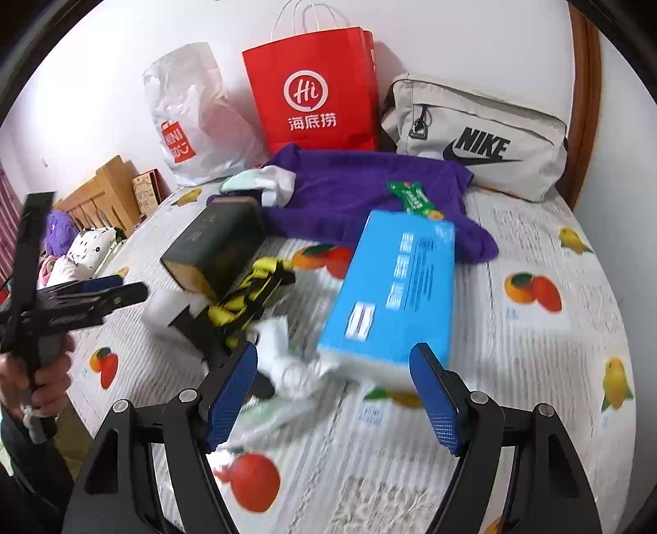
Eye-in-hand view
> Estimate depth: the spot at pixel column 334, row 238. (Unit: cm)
30.0
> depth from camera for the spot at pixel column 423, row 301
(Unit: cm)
16.8
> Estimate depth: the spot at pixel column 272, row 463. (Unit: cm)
15.3
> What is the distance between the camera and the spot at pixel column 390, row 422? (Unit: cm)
16.8
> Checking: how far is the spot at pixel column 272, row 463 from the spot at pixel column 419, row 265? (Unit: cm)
19.3
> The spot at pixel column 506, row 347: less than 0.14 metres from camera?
No.
